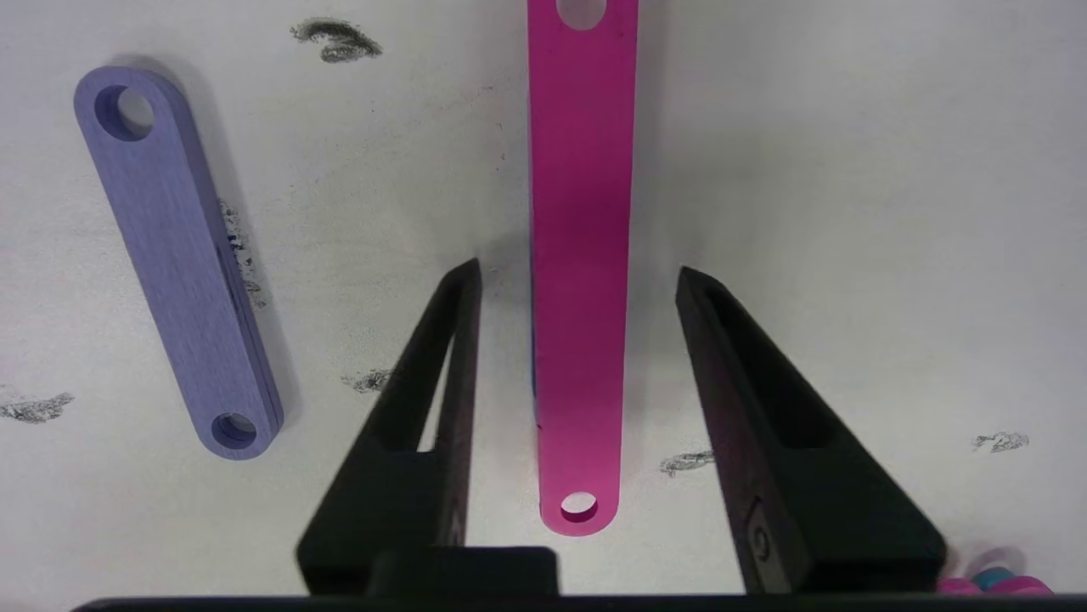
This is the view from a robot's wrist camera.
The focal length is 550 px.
Input: Going to the pink bar @ column 582, row 254 after the purple bar @ column 173, row 254, would the gripper head right or left?
[A] left [B] right
Output: [B] right
Input: If the arm carries something sideways from the pink bar @ column 582, row 254 to the purple bar @ column 173, row 254, which direction does it move across the picture, right or left?
[A] right [B] left
Output: [B] left
